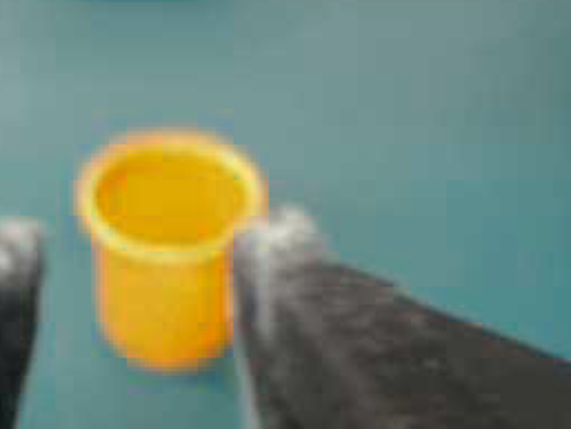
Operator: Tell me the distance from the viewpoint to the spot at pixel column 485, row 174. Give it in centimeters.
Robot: I'd say 58.2 centimeters.
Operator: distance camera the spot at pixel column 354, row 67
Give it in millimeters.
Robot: It's 629 millimeters away.
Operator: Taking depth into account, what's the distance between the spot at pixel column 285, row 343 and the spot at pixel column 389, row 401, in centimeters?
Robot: approx 3.9 centimeters
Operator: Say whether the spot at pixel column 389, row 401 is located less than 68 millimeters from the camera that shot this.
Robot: No
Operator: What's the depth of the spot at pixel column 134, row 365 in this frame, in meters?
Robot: 0.492 meters.
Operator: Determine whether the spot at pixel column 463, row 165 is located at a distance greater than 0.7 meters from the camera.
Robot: No
